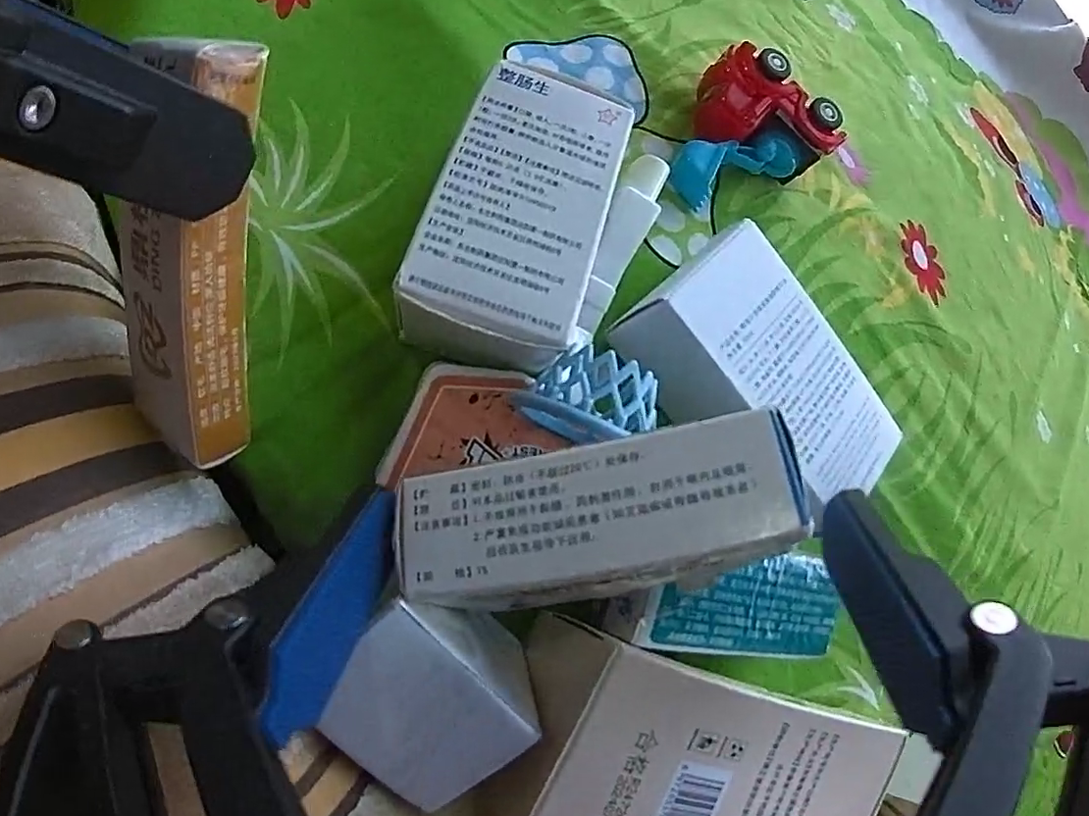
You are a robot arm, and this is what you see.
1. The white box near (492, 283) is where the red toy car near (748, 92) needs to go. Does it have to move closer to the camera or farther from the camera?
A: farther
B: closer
B
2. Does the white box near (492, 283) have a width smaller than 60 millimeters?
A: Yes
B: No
A
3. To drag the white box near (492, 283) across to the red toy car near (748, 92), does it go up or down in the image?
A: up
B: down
A
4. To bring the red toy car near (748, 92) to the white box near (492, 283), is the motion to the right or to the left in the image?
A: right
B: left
B
